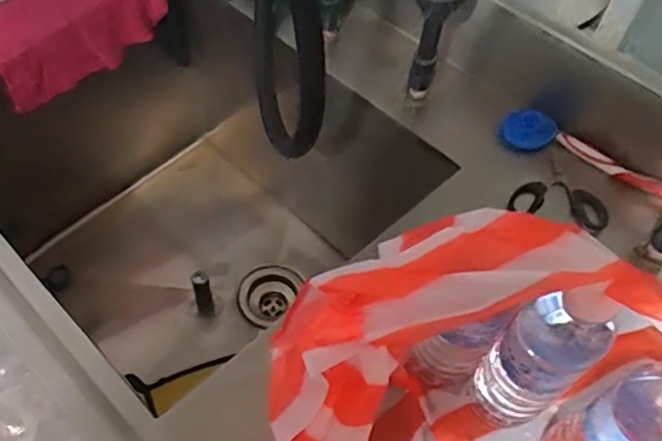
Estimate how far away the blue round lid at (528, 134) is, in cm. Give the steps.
Endpoints: (496, 131), (559, 131)
Real size ≈ 7.1 cm
Size in the image = 559 − 496 = 63 px
Focal length ≈ 610 px
Depth = focal length × real size ÷ size in the image = 610 × 7.1 ÷ 63 = 68.7 cm
